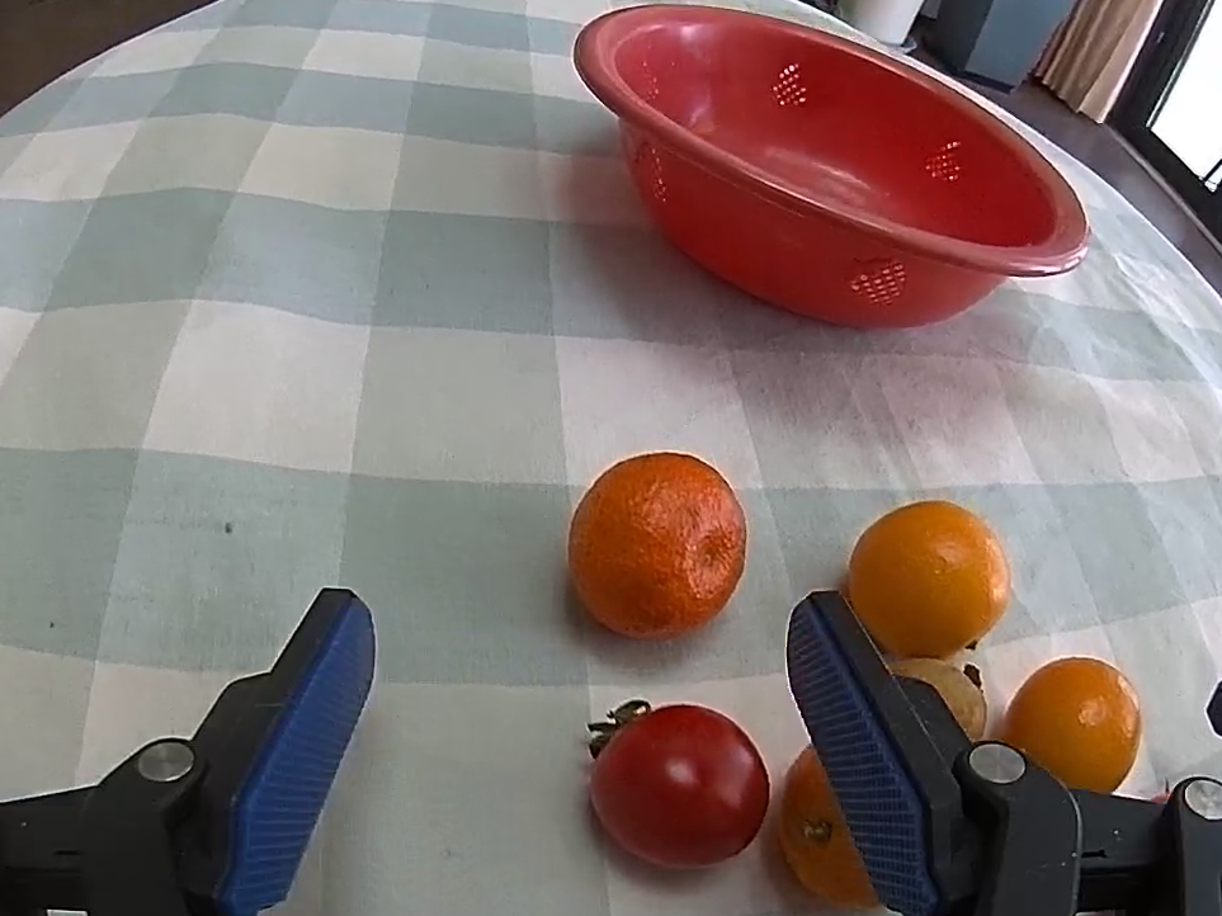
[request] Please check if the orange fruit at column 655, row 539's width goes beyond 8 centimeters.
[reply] Nope.
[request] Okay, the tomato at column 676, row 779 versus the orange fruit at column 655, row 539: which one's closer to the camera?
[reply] The tomato, I think.
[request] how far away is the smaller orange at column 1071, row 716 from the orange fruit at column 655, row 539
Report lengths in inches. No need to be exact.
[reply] I get 4 inches.
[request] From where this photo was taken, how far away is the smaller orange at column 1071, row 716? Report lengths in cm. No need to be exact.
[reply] 14 centimeters from the camera.
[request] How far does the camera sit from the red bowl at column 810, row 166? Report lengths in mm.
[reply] Somewhere near 334 millimeters.
